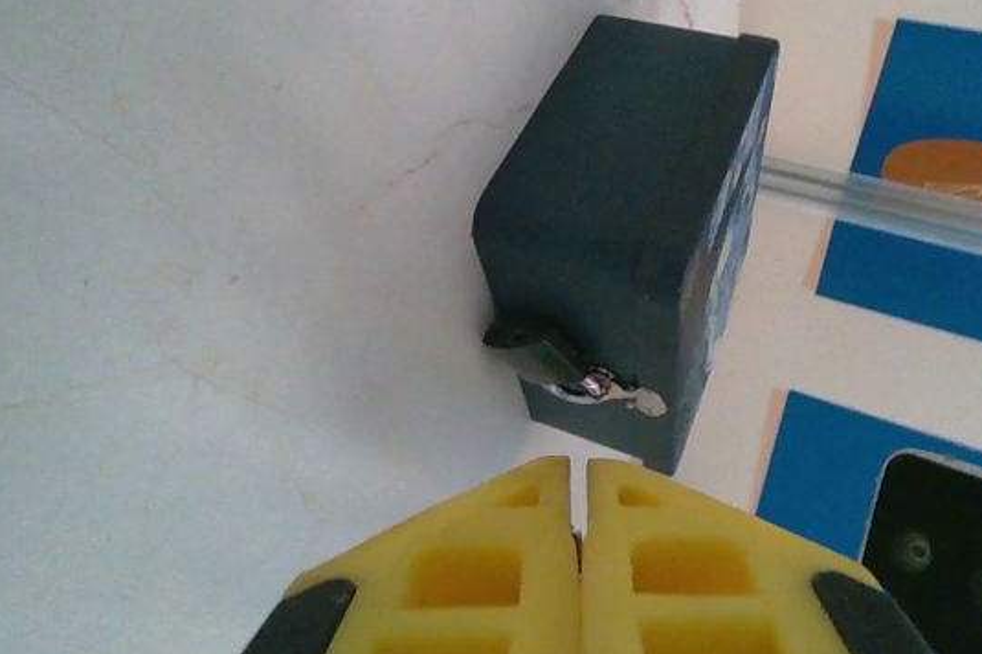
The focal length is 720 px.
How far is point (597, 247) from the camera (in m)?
0.227
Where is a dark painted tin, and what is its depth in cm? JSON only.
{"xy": [624, 221], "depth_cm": 22.9}
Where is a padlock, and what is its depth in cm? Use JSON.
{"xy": [533, 342], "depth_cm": 25.9}
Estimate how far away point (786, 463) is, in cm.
72.7
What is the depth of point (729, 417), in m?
0.755
